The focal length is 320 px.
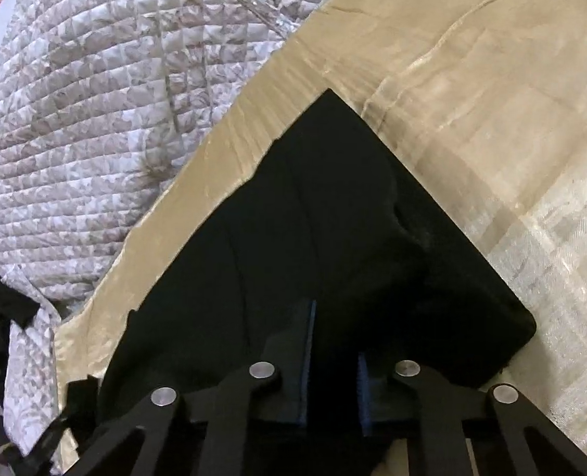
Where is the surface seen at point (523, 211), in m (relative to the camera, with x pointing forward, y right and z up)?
(0.090, 0.079, 0.009)

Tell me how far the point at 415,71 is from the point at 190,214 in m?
0.27

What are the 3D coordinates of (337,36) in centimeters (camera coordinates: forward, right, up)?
(25.8, 3.7, 19.2)

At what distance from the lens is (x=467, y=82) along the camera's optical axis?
0.425ft

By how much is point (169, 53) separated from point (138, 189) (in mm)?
228

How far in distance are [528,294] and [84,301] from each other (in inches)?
30.02

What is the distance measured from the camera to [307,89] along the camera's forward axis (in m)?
0.26

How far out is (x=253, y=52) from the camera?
1.394 feet

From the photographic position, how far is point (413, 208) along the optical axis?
4.56 inches

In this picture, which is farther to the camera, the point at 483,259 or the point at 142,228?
the point at 142,228

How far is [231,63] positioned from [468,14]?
37.1 cm

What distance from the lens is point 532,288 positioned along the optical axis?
0.268 feet

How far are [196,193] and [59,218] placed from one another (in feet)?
1.29

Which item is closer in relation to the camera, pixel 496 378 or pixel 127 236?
pixel 496 378

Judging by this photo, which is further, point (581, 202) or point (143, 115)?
point (143, 115)

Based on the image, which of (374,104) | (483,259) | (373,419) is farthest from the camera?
(374,104)

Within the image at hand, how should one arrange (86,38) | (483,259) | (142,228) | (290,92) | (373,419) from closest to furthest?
(373,419), (483,259), (290,92), (86,38), (142,228)

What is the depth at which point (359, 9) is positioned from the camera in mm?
254

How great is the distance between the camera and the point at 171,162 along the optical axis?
19.14 inches

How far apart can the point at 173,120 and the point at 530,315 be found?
0.49 meters

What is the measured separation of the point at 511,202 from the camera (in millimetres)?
94

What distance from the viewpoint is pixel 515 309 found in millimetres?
80

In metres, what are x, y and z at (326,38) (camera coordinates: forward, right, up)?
(0.272, 0.027, 0.198)
